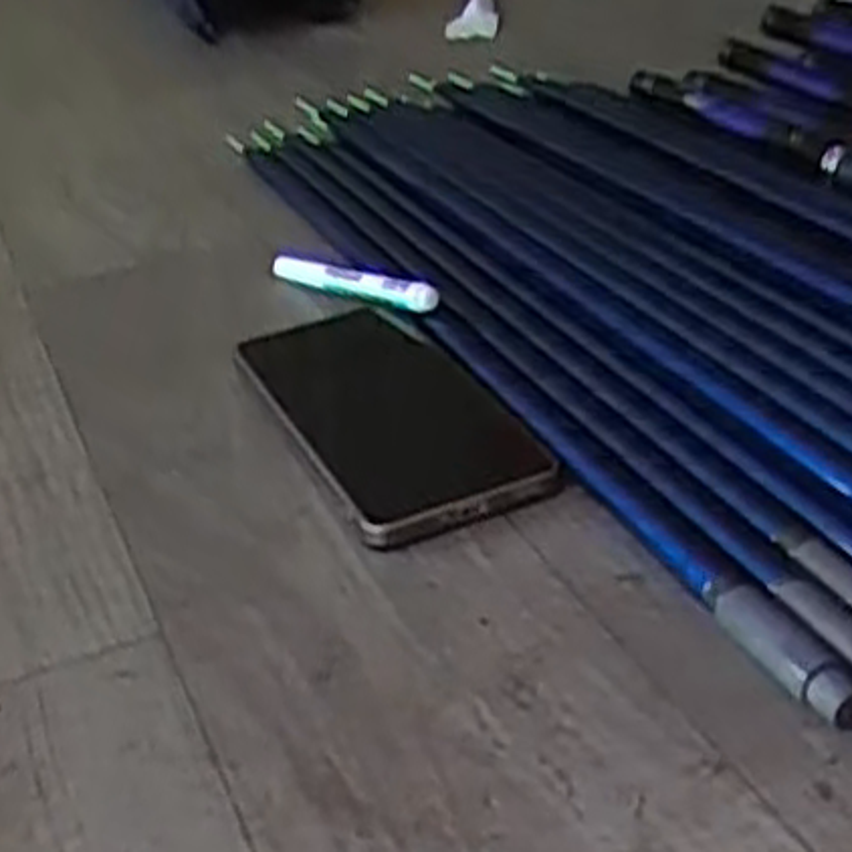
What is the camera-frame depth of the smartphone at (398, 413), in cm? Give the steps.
Edges: (237, 347), (562, 483)
Real size across the line of sight ≈ 14.0 cm
Size in the image = sqrt((562 - 237)^2 + (483 - 347)^2) = 352 px
Focal length ≈ 1390 px
Depth = focal length * real size / size in the image = 1390 * 14.0 / 352 = 55.3 cm
